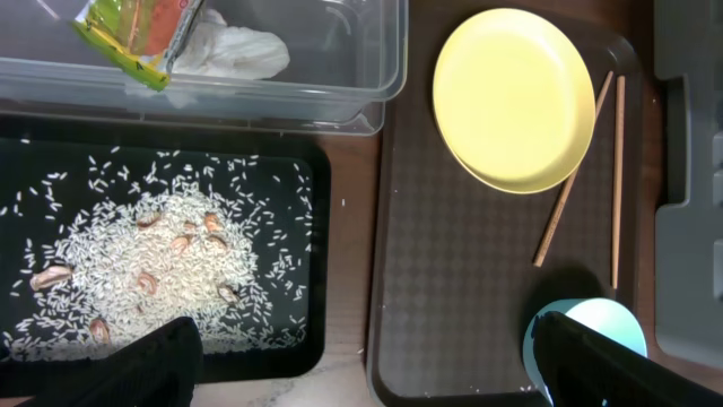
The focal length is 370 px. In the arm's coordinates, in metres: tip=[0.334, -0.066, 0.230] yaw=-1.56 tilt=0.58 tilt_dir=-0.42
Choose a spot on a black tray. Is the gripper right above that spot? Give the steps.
Black tray: at (460, 289)
Going straight down, the gripper lands at: (292, 258)
Error right in the picture ≈ 0.163 m
Error up in the picture ≈ -0.033 m
Picture right, in the arm's axes = (cos(yaw), sin(yaw)) = (cos(-1.56), sin(-1.56)) = (0.011, -1.000)
Picture up, in the arm's axes = (-sin(yaw), cos(yaw)) = (1.000, 0.011)
Move = error right × picture right + error up × picture up = 0.163 × (0.011, -1.000) + (-0.033) × (1.000, 0.011) = (-0.031, -0.163) m
Goal = tip + move = (0.334, -0.066) + (-0.031, -0.163) = (0.303, -0.229) m
Distance to move = √((-0.031)² + (-0.163)²) = 0.166 m
Lined up (within 0.02 m)? 0.166 ≥ 0.02, so no
